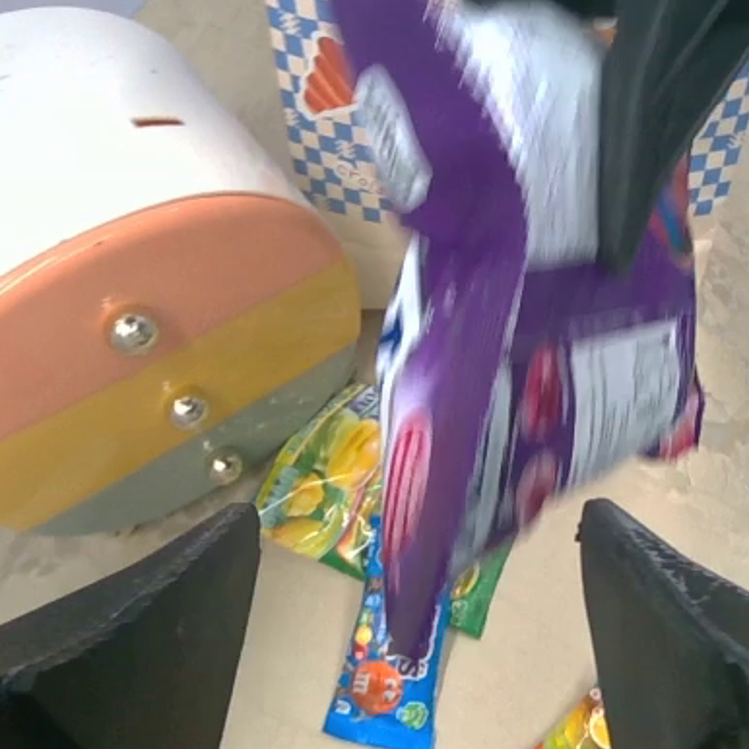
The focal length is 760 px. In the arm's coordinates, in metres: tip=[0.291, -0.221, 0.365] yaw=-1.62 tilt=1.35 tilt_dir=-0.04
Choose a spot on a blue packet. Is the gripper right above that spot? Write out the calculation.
Blue packet: pixel (383, 705)
Spot straight below the gripper: (418, 517)
Gap right in the image ≈ -0.040 m
Gap up in the image ≈ 0.009 m, after correcting for the viewing angle (in raw pixels, the point is below the landing spot)
Image right, in the arm's axes = (cos(yaw), sin(yaw)) = (cos(-1.62), sin(-1.62)) = (-0.049, -0.999)
Image up, in the arm's axes = (-sin(yaw), cos(yaw)) = (0.999, -0.049)
Move = gap right * image right + gap up * image up = -0.040 * (-0.049, -0.999) + 0.009 * (0.999, -0.049) = (0.011, 0.040) m
Goal = tip + move = (0.291, -0.221) + (0.011, 0.040) = (0.302, -0.181) m
Distance to move = sqrt(0.011^2 + 0.040^2) = 0.041 m
Lined up (within 0.02 m)? 0.041 >= 0.02, so no
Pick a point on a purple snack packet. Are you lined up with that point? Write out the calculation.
Purple snack packet: pixel (534, 365)
Spot straight below the gripper: (418, 517)
Gap right in the image ≈ 0.023 m
Gap up in the image ≈ 0.031 m
Image right, in the arm's axes = (cos(yaw), sin(yaw)) = (cos(-1.62), sin(-1.62)) = (-0.049, -0.999)
Image up, in the arm's axes = (-sin(yaw), cos(yaw)) = (0.999, -0.049)
Move = gap right * image right + gap up * image up = 0.023 * (-0.049, -0.999) + 0.031 * (0.999, -0.049) = (0.030, -0.024) m
Goal = tip + move = (0.291, -0.221) + (0.030, -0.024) = (0.321, -0.245) m
Distance to move = sqrt(0.030^2 + (-0.024)^2) = 0.038 m
Lined up (within 0.02 m)? 0.038 >= 0.02, so no
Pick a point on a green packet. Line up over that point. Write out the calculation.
Green packet: pixel (319, 495)
Spot straight below the gripper: (418, 517)
Gap right in the image ≈ -0.086 m
Gap up in the image ≈ 0.132 m
Image right, in the arm's axes = (cos(yaw), sin(yaw)) = (cos(-1.62), sin(-1.62)) = (-0.049, -0.999)
Image up, in the arm's axes = (-sin(yaw), cos(yaw)) = (0.999, -0.049)
Move = gap right * image right + gap up * image up = -0.086 * (-0.049, -0.999) + 0.132 * (0.999, -0.049) = (0.136, 0.079) m
Goal = tip + move = (0.291, -0.221) + (0.136, 0.079) = (0.427, -0.142) m
Distance to move = sqrt(0.136^2 + 0.079^2) = 0.157 m
Lined up to begin with (within 0.02 m)? 0.157 >= 0.02, so no
